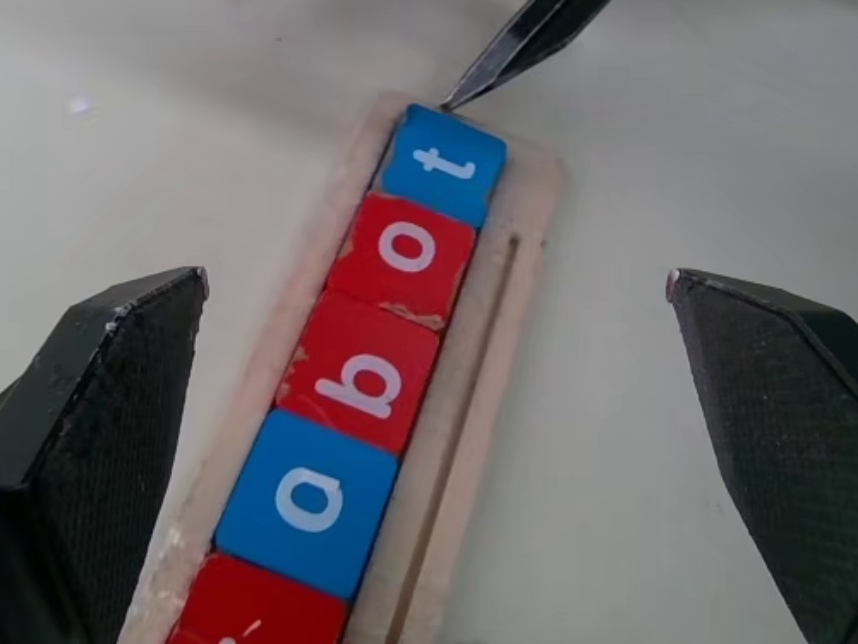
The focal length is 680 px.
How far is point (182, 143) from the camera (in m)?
0.188
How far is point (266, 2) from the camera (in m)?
0.215
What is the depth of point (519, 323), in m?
0.181
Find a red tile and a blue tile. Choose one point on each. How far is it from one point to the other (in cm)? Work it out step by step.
Red tile: pixel (361, 368), depth ≈ 16.3 cm
Blue tile: pixel (311, 493), depth ≈ 14.9 cm
Gap in the image plane ≈ 2.7 cm
Depth gap = 16.3 - 14.9 = 1.4 cm
Distance = sqrt(gap in the image plane^2 + depth gap^2) = sqrt(2.7^2 + 1.4^2) = 3.0 cm
